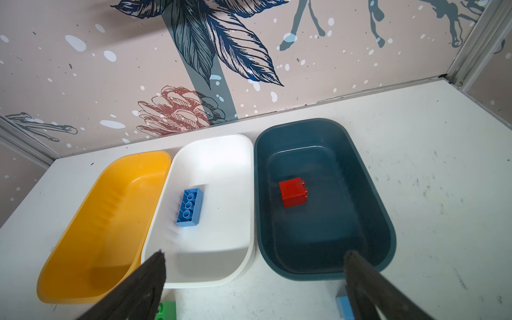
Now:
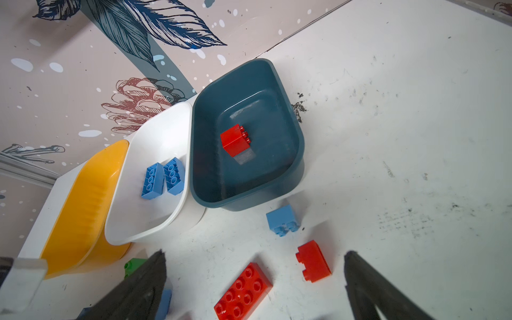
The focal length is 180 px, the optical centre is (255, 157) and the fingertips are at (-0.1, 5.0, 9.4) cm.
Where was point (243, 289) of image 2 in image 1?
out of view
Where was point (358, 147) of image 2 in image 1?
[425, 244]
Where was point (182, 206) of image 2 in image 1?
[246, 262]
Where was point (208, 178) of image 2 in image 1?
[265, 228]
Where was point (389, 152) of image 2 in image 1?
[460, 260]
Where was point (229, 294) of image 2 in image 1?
out of view
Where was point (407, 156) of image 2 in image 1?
[479, 271]
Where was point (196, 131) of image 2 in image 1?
[258, 173]
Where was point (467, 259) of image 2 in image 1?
out of view
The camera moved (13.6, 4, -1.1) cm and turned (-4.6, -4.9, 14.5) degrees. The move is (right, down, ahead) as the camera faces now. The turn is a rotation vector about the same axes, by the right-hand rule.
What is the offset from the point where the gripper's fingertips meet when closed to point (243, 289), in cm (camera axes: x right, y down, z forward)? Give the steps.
Match in image 1: out of view, so can't triangulate
Depth by eye ~ 20.4 cm
Right of the camera ~ -1.3 cm
Down from the camera ~ 14.1 cm
From the fingertips = (right, down, depth) - fingertips = (-1.3, 14.1, 20.4) - (-0.1, 5.0, 9.4) = (-1.2, 9.1, 11.0) cm
Between the fingers? no
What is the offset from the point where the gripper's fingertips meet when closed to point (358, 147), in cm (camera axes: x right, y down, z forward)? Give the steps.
Match in image 1: (425, 244)
Lens distortion: small
Without the rotation = (425, 244) rotated by (4.6, 4.9, -14.5) degrees = (468, 185)
Parallax in x = 468 - 358 = 110 px
Pixels from centre = 468 - 255 = 213 px
Depth = (focal length * move right - pixels from centre * move ahead) / parallax = (180 * 13.6 - 213 * (-1.1)) / 110 = (2448 - (-234.3)) / 110 = 2682.3 / 110 = 24.4 cm
Right of the camera ~ 14.0 cm
Down from the camera ~ -1.2 cm
From the fingertips = (right, down, depth) - fingertips = (14.0, -1.2, 24.4) - (-0.1, 5.0, 9.4) = (14.1, -6.2, 15.0) cm
Between the fingers? no
